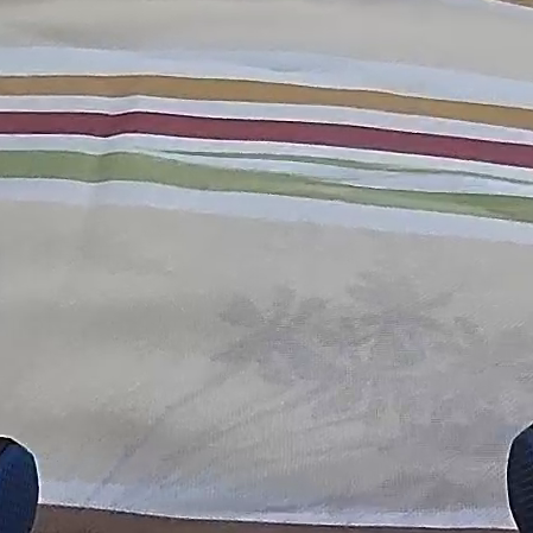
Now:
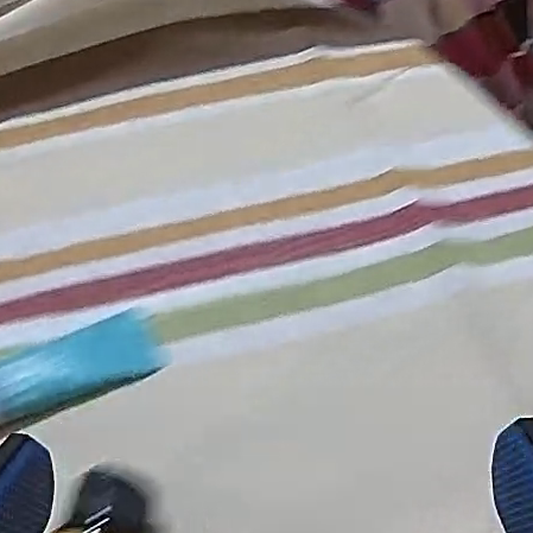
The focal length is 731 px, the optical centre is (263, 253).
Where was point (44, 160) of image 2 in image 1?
out of view
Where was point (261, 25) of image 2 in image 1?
out of view
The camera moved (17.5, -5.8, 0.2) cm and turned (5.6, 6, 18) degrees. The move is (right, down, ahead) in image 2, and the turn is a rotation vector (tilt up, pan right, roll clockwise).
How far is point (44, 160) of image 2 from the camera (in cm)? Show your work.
Same point in image 1: out of view, so can't triangulate
Estimated depth ~ 28.4 cm
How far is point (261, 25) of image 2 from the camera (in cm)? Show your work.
Same point in image 1: out of view, so can't triangulate
Estimated depth ~ 33.6 cm
